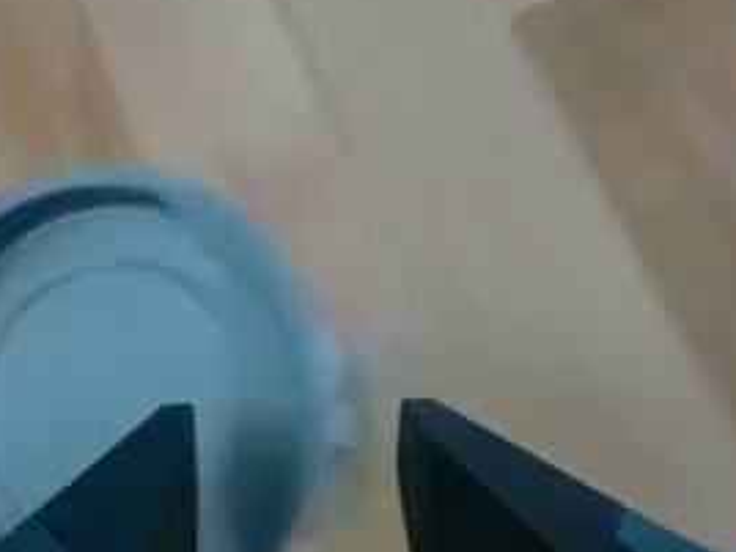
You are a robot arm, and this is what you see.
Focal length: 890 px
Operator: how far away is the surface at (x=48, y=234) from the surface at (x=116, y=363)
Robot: They're about 2.1cm apart.
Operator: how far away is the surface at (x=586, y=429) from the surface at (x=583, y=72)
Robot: They're about 7.5cm apart.
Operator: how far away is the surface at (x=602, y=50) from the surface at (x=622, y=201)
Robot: They're about 3.4cm apart.
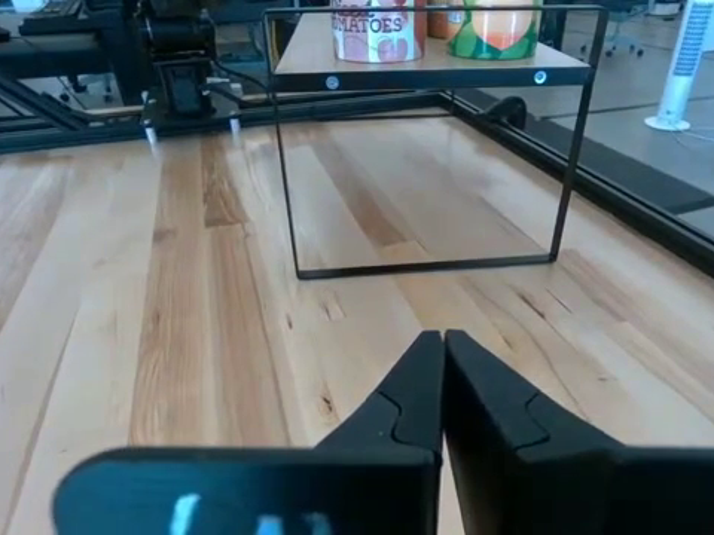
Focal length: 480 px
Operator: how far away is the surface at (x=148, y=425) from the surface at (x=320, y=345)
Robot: They're about 10.4cm apart.
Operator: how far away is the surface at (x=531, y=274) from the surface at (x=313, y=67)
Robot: They're about 21.5cm apart.
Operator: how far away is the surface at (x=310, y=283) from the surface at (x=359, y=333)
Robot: They're about 6.9cm apart.
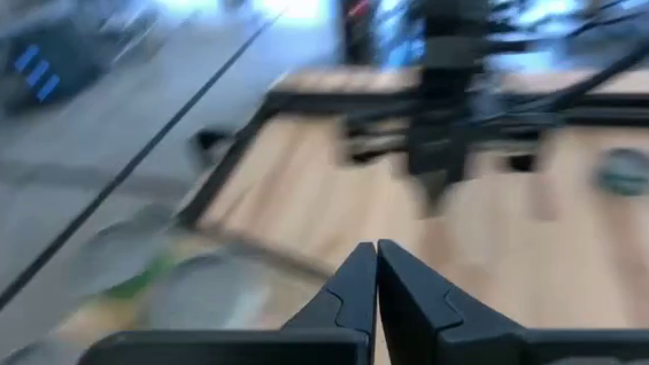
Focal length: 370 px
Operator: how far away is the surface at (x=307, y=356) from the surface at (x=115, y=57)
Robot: They're about 393.5cm apart.
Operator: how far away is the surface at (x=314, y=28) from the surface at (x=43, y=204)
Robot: They're about 227.6cm apart.
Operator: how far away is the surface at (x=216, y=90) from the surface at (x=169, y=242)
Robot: They're about 253.0cm apart.
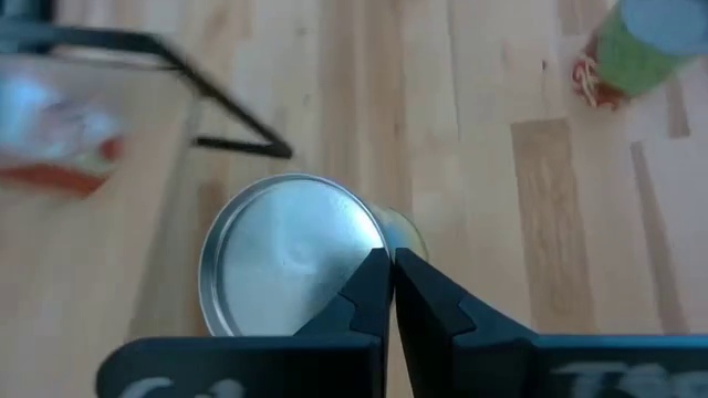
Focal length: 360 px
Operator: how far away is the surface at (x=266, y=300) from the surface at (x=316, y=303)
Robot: They're about 1.9cm apart.
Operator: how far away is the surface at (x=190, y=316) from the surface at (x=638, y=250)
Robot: They're about 38.2cm apart.
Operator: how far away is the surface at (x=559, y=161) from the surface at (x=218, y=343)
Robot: They're about 31.9cm apart.
